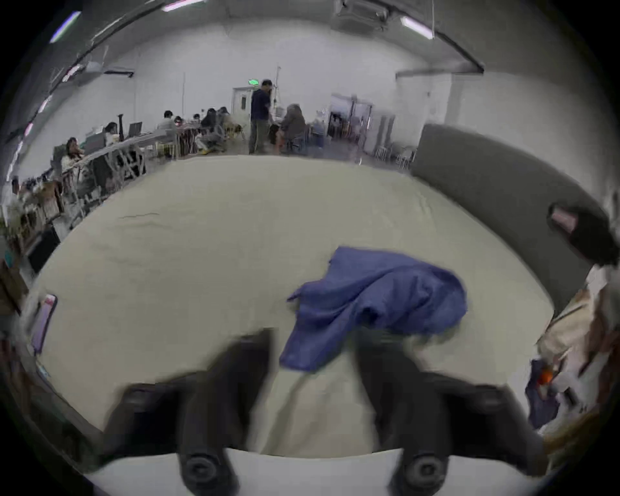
### Depth reading at point column 241, row 140? Tell me briefly.
Around 209 inches.

### Give me the range from the camera to point column 242, row 140. Tell me briefly.
207 inches or so.

### How far back from the lens is point column 324, row 222? Answer in a sentence.
I'd estimate 19 inches.

